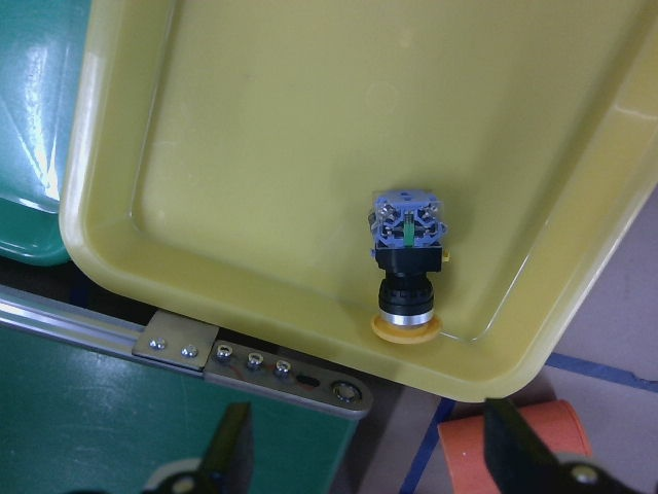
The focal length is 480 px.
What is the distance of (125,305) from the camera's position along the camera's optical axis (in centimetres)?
25.9

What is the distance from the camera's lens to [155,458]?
0.23m

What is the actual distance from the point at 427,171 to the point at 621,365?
176mm

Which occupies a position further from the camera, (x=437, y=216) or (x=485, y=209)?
(x=485, y=209)

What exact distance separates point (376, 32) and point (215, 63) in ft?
0.26

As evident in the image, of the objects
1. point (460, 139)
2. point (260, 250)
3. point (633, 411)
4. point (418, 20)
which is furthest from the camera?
point (633, 411)

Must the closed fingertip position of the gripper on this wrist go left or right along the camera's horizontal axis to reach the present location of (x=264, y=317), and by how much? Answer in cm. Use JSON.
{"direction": "left", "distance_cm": 4.7}

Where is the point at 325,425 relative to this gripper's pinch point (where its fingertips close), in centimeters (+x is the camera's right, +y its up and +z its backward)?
(-1.5, -2.8, -6.8)

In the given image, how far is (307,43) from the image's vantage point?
23.0 cm

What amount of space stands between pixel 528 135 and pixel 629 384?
0.577 feet

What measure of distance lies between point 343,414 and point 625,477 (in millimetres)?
235

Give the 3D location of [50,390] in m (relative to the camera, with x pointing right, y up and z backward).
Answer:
(-0.131, -0.067, -0.223)

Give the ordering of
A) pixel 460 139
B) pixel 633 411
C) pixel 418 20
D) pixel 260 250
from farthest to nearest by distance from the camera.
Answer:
pixel 633 411, pixel 260 250, pixel 460 139, pixel 418 20

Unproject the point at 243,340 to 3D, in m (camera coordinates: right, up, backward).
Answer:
(-0.048, -0.050, -0.259)

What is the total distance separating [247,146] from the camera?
249 mm

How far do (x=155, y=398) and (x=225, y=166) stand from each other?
0.12m

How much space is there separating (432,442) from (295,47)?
0.845 feet

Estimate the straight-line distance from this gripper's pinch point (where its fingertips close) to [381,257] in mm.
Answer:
98

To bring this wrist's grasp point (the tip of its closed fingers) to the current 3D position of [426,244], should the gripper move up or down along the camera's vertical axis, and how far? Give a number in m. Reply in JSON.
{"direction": "up", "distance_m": 0.059}

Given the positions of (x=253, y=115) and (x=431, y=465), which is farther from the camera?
(x=431, y=465)

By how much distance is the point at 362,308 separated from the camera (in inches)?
11.05

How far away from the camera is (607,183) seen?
233 mm

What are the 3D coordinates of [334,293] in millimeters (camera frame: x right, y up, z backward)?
(2, -27, -279)

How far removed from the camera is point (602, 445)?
12.47 inches

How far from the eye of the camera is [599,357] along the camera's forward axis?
0.957ft

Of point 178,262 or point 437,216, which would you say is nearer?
point 437,216

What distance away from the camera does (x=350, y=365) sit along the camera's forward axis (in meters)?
0.26
